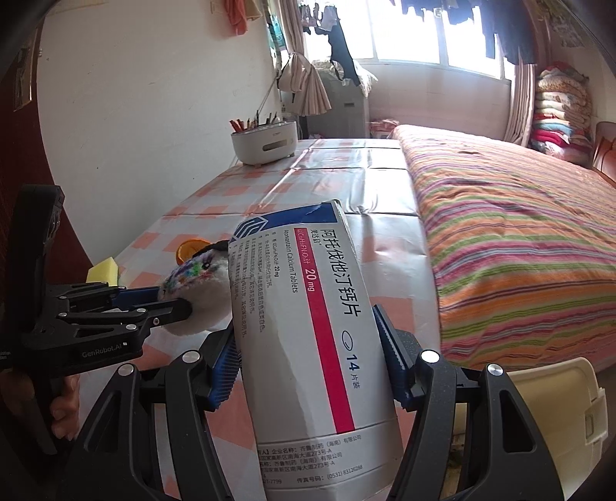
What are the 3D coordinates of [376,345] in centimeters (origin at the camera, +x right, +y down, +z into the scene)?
(2.6, 3.6, 8.5)

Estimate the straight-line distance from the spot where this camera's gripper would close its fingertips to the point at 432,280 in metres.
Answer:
0.182

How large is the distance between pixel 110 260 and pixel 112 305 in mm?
239

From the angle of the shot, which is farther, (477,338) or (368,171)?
(368,171)

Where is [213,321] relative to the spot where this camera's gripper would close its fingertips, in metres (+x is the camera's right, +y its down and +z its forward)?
(-0.081, 0.021, 0.051)

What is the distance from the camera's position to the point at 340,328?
0.285 feet

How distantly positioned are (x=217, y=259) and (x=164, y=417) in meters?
0.156

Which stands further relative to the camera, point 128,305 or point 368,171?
point 368,171

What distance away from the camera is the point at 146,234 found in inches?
16.93

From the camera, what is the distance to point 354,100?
170.7cm

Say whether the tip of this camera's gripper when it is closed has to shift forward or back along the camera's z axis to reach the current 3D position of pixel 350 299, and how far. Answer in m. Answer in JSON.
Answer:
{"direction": "back", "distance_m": 0.033}

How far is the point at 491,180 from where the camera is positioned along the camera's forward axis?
0.448m

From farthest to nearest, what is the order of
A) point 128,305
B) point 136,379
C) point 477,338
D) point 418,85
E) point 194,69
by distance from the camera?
point 418,85, point 194,69, point 477,338, point 128,305, point 136,379

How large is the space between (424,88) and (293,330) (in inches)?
109.49

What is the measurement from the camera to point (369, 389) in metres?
0.073

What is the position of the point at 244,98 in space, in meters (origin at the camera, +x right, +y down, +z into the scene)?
(-0.348, -0.821, 1.042)

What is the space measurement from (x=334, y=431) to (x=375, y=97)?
2.733m

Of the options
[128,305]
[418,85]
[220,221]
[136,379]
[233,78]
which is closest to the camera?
[136,379]

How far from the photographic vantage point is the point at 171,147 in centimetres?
68.0

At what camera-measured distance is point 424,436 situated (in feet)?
0.133

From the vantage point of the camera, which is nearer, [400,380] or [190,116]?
[400,380]

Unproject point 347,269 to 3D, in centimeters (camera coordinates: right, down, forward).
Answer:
(1.7, 0.8, 10.5)

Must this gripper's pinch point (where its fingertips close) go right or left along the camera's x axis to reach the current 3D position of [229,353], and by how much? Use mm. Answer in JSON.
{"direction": "left", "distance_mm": 33}

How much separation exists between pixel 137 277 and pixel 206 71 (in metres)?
0.939

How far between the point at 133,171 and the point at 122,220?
0.503 feet

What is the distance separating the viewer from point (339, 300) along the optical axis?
0.312ft

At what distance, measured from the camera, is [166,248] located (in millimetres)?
370
